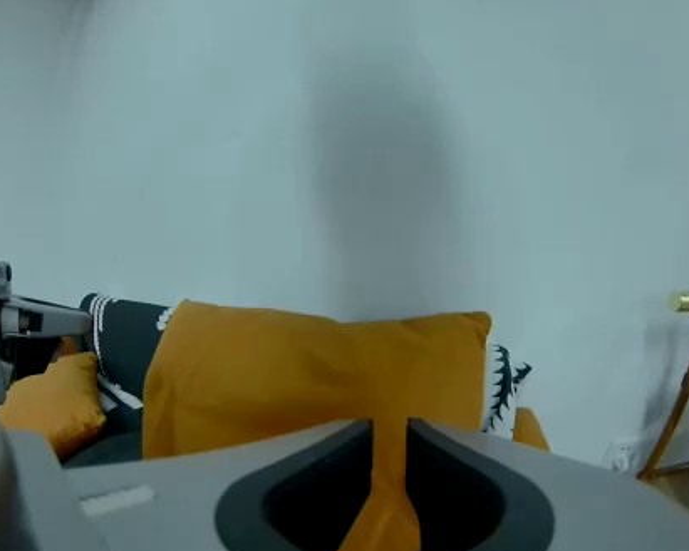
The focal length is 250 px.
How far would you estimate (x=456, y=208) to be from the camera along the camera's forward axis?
336 mm

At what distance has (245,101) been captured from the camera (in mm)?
438

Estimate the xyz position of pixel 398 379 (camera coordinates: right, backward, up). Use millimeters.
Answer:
(52, -239, -105)

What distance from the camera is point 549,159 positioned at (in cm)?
26.9

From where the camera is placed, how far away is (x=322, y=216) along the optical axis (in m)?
0.42

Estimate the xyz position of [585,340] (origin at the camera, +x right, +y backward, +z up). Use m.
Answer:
(0.381, -0.284, -0.099)

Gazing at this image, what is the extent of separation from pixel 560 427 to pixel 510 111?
0.55m

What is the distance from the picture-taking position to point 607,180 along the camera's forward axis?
0.772 ft

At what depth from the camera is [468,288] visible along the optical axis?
1.147 ft

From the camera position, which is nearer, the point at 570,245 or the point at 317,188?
the point at 570,245

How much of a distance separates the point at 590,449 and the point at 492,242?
0.49m

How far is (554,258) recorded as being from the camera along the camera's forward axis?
0.953 feet

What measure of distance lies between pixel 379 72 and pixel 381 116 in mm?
74

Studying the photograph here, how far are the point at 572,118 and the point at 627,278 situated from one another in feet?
0.85

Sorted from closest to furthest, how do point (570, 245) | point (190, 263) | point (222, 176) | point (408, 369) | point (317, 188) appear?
point (408, 369) < point (570, 245) < point (317, 188) < point (222, 176) < point (190, 263)

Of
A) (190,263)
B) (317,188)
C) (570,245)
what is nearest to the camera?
(570,245)

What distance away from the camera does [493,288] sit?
0.33 metres

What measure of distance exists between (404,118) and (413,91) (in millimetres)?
44

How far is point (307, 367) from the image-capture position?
0.904 feet

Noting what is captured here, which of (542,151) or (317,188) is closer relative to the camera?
(542,151)

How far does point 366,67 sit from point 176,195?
0.49 m

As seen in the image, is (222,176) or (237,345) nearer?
(237,345)

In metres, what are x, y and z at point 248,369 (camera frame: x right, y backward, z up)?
(-0.119, -0.295, -0.112)
